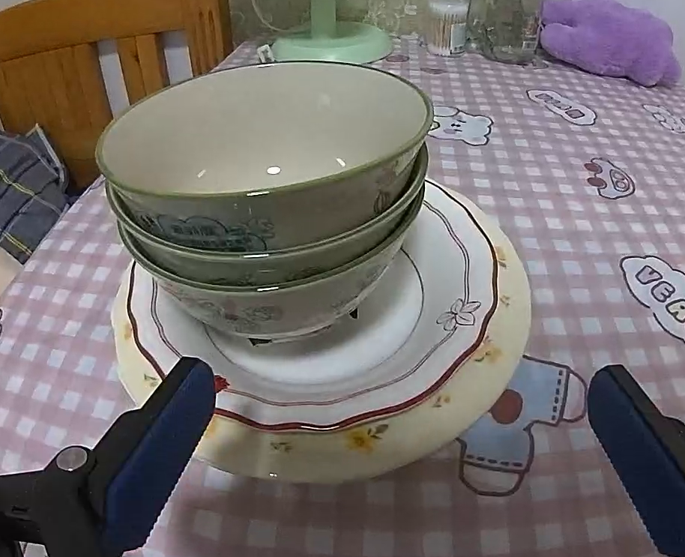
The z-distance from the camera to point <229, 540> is 0.17 metres.
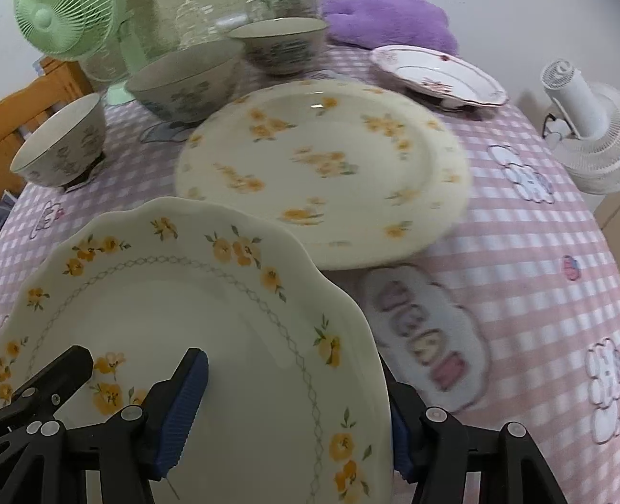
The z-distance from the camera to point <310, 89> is 0.24 metres.
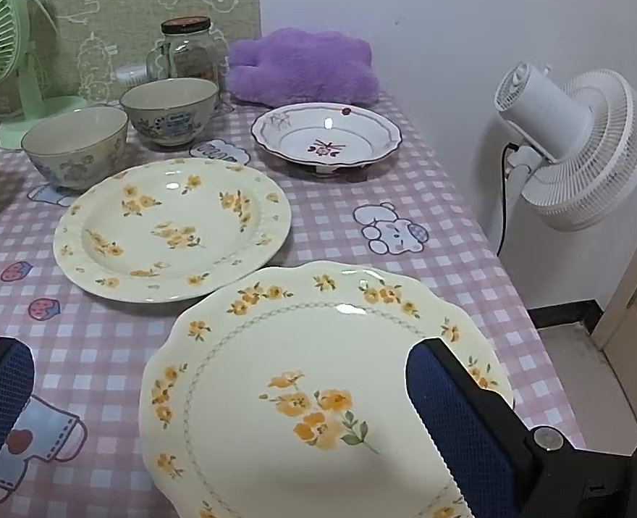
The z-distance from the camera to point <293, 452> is 0.24 metres.
